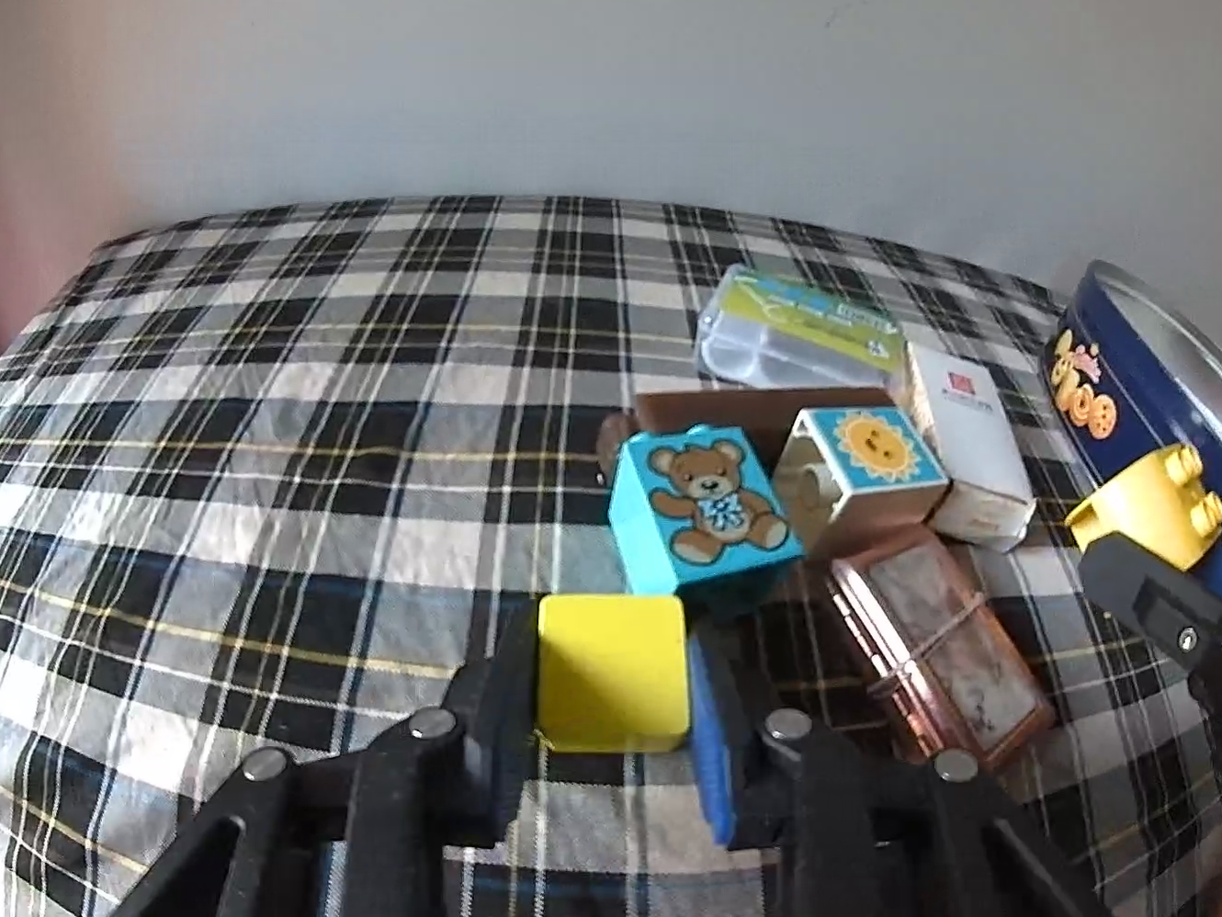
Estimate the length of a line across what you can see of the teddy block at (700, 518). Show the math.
Actual size ≈ 4.5 cm
Edges: (675, 434), (729, 616)
Apparent size = sqrt((729 - 675)^2 + (616 - 434)^2) = 190 px
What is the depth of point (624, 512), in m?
0.138
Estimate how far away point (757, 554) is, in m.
0.117
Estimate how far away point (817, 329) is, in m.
0.191
